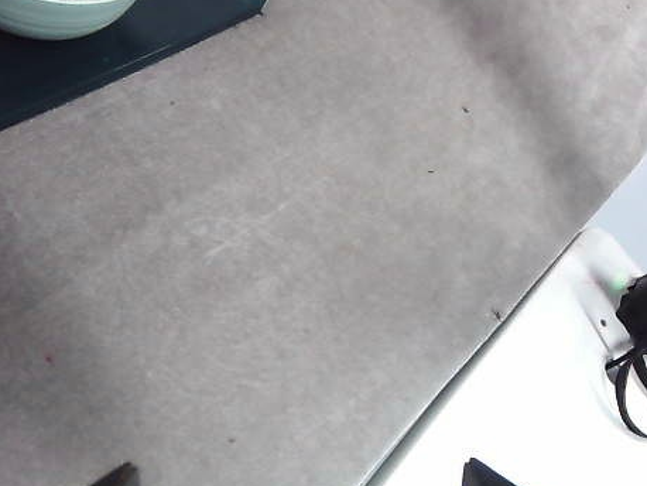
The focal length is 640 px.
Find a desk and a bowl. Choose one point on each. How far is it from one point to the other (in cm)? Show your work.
Desk: pixel (264, 267), depth ≈ 35.4 cm
Bowl: pixel (47, 6), depth ≈ 27.9 cm
Gap across the image ≈ 13.9 cm
Depth gap = 35.4 − 27.9 = 7.5 cm
Distance = √(gap across the image² + depth gap²) = √(13.9² + 7.5²) = 15.8 cm
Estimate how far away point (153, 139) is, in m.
0.347
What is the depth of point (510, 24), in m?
0.540
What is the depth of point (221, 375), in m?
0.323
